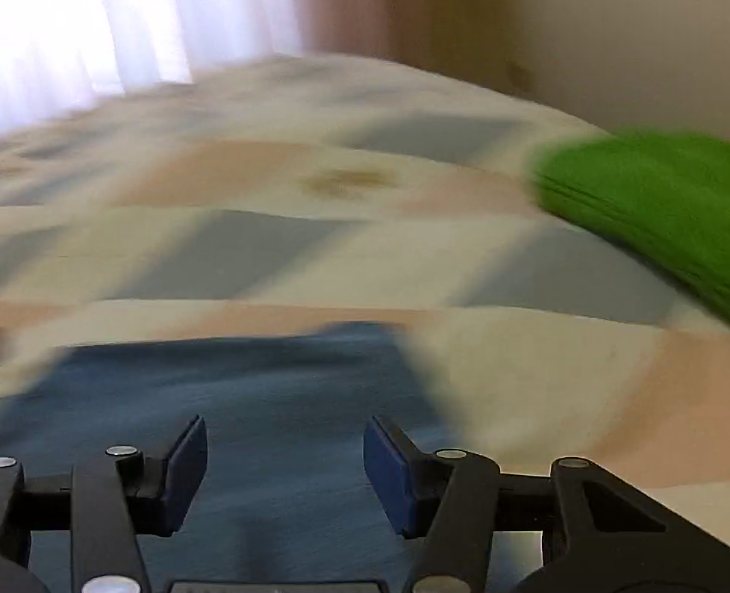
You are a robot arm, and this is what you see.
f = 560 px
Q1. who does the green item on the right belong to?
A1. there's no way to tell from the photo who owns it.

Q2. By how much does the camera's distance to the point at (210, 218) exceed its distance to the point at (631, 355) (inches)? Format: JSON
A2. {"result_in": 6.8}

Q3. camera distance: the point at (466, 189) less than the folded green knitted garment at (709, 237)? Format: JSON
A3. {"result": false}

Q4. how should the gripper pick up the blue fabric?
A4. pinch a bit of the cloth between the jaws and lift it slowly so it doesn't bunch up or slip.

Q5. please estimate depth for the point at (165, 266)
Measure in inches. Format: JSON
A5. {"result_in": 15.5}

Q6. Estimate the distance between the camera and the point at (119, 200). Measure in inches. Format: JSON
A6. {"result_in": 18.8}

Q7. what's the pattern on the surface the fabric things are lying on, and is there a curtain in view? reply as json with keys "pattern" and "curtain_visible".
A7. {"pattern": "patchwork-like blocks of cream, grey and peach", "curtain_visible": true}

